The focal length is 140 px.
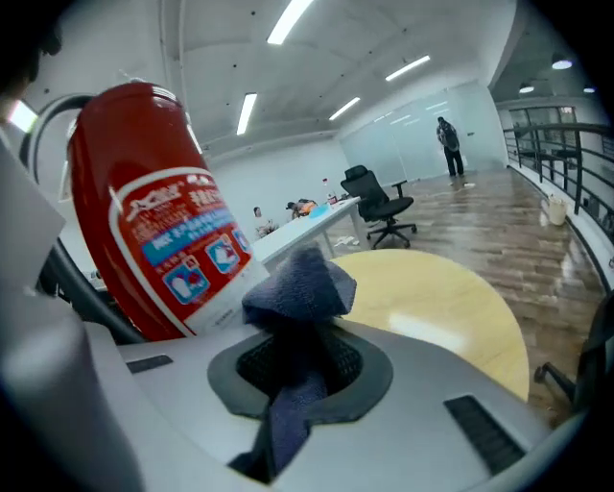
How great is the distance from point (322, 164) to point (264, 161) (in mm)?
2297

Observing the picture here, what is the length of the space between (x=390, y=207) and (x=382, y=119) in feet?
14.954

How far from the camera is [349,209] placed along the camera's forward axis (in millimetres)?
1029

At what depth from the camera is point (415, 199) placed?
98.07 inches

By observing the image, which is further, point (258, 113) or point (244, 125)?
point (258, 113)

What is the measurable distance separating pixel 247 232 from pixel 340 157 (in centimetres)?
488.9

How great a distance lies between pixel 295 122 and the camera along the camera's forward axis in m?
3.835

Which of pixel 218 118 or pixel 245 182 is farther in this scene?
pixel 245 182

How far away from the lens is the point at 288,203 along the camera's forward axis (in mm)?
4319

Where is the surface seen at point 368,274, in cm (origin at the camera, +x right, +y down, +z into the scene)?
(17.3, 8.3, 36.6)

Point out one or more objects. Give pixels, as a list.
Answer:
- dark blue cloth (296, 287)

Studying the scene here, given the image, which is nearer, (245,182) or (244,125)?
(244,125)

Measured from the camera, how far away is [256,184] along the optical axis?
13.551ft

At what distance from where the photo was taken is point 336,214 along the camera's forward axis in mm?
954

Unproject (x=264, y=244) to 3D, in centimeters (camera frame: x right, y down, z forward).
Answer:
(-29.4, 0.8, 104.8)

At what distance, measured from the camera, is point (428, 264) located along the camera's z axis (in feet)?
0.939

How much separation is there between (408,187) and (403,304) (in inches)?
179.72

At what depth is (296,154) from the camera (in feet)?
15.440
